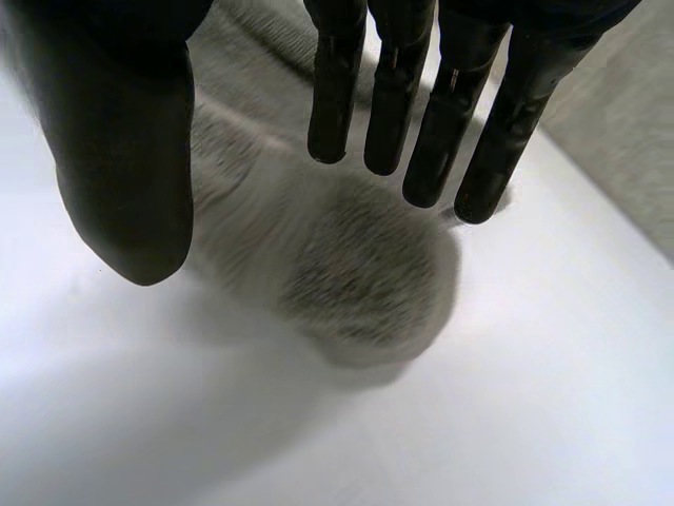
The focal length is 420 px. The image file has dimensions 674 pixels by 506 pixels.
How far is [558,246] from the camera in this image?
0.363 m

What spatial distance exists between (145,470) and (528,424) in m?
0.175

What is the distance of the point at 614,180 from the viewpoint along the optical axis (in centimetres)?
54.9

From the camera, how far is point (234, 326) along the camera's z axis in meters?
0.157

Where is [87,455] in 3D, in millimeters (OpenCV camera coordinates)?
(-66, 56, 111)

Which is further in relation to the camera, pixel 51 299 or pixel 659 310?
pixel 659 310

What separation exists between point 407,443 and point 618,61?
1.941 feet

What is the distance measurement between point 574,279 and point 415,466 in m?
0.251

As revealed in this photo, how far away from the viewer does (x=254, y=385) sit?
0.146 m

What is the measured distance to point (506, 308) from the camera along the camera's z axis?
258mm

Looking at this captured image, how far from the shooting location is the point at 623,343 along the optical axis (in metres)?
0.310

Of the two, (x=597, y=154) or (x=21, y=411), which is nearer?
(x=21, y=411)

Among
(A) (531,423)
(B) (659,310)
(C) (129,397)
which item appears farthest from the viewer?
(B) (659,310)

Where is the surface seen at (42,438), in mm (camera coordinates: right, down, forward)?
(-78, 50, 110)

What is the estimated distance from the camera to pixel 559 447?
205mm

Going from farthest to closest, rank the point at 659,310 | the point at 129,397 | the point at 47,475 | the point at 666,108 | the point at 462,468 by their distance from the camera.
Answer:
the point at 666,108 → the point at 659,310 → the point at 462,468 → the point at 129,397 → the point at 47,475

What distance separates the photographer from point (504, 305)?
260 mm

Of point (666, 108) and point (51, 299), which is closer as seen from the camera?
point (51, 299)

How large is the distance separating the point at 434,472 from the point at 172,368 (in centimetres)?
10.7

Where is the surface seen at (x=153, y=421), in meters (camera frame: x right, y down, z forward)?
(-0.054, 0.052, 0.124)

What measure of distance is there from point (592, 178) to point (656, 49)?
6.48 inches

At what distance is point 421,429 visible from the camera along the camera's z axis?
170 mm

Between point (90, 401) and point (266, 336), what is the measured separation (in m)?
0.062
